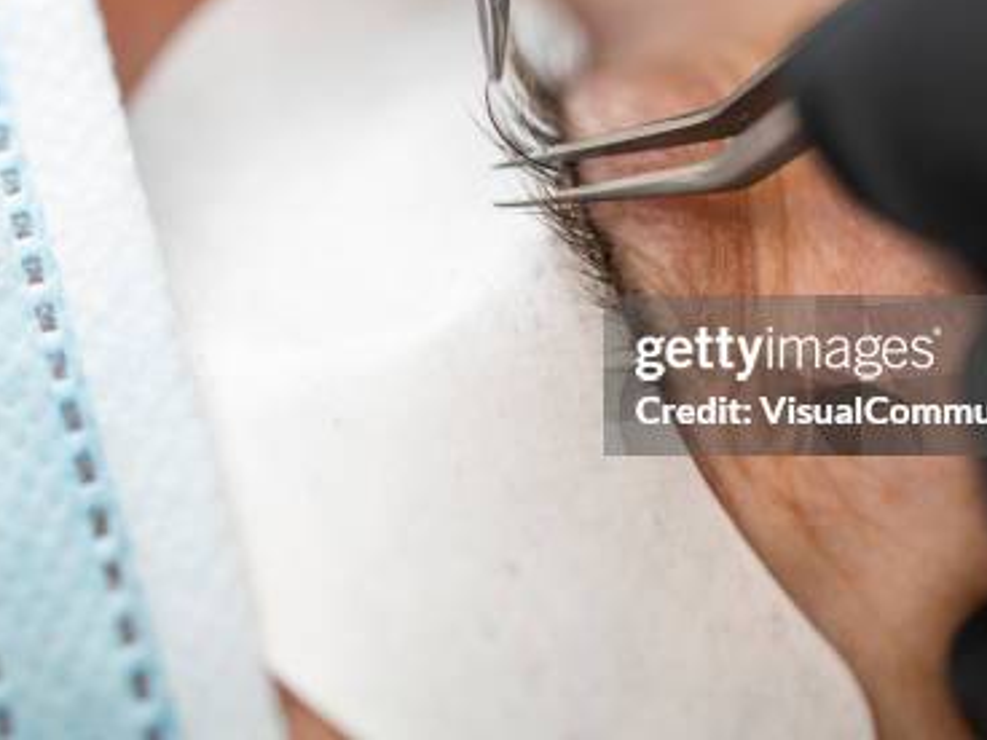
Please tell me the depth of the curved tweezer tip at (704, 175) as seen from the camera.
The distance between the lens and the curved tweezer tip at (704, 175) is 5.9 inches.
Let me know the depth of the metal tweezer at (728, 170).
The camera's distance to the metal tweezer at (728, 170) comes out to 5.8 inches.
